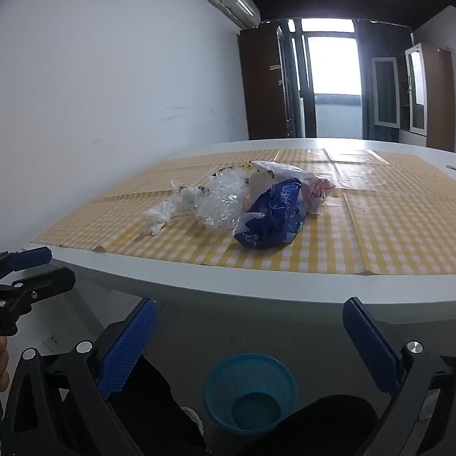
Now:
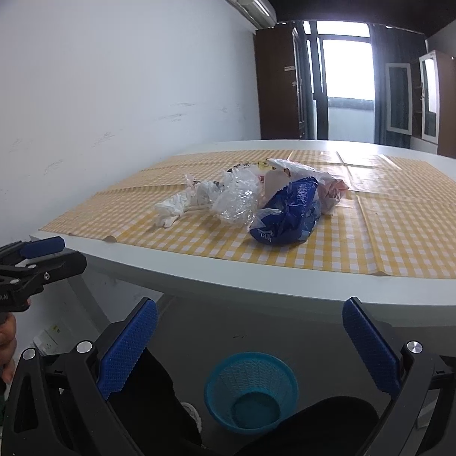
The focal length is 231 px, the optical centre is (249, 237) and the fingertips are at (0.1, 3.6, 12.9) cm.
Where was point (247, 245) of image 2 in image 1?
[233, 250]
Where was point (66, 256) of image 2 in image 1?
[54, 272]
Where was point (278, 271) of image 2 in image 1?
[264, 275]
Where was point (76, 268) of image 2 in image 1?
[64, 285]
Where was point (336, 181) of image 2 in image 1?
[321, 180]
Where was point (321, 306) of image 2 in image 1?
[308, 309]
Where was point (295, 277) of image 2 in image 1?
[280, 280]
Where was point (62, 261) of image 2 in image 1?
[50, 278]
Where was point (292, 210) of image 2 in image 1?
[275, 213]
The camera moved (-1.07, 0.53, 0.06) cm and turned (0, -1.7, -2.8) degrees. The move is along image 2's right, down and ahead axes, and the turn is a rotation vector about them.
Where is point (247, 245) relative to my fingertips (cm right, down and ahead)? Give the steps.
Match in image 1: (233, 250)
Lens distortion: small
Corrected for the turn = (233, 250) rotated by (0, 1.7, 2.8) degrees = (239, 249)
Disparity in x = 239 − 247 = -8 px, too small to triangulate
Estimated depth ≈ 30.0 cm
Right of the camera = (x − centre x) × depth / focal length = (247 − 249) × 30.0 / 231 = -0.3 cm
Down from the camera = (y − centre y) × depth / focal length = (245 − 237) × 30.0 / 231 = 1.0 cm
From the fingertips = (right, down, depth) − fingertips = (-0.3, 1.0, 30.0) − (0.1, 3.6, 12.9) = (-0.4, -2.6, 17.1) cm
Is that point where the fingertips would close? no
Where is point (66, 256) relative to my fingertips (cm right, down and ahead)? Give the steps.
Match in image 1: (54, 272)
Lens distortion: too large to triangulate
Estimated depth ≈ 13.5 cm
Right of the camera ≈ -14.0 cm
Down from the camera ≈ 1.4 cm
From the fingertips = (right, down, depth) − fingertips = (-14.0, 1.4, 13.5) − (0.1, 3.6, 12.9) = (-14.1, -2.2, 0.6) cm
Is that point where the fingertips would close? no
